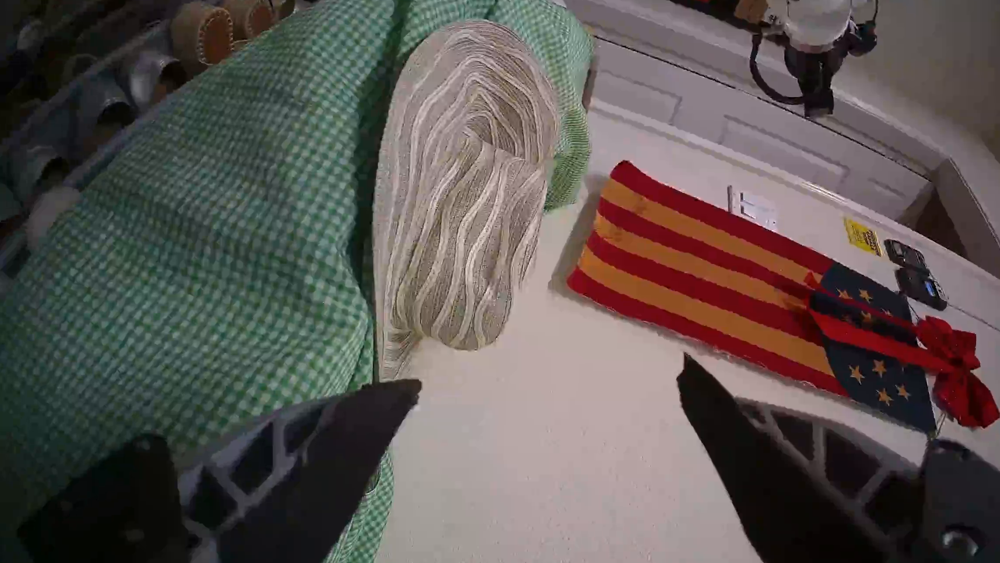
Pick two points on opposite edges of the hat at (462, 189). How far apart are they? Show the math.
Real size: about 26.0 cm
Edge pixels: (444, 343), (482, 20)
Size in the image = sqrt((482 - 444)^2 + (343 - 20)^2) = 325 px
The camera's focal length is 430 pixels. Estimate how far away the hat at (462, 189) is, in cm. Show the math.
Distance from the camera = focal length * real size / size in the image = 430 * 26.0 / 325 = 34.4 cm
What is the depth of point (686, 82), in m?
1.641
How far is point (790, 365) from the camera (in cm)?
66.2
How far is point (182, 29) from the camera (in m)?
0.419
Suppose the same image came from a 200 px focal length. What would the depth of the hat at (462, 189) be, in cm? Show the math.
Distance from the camera = focal length * real size / size in the image = 200 * 26.0 / 325 = 16.0 cm
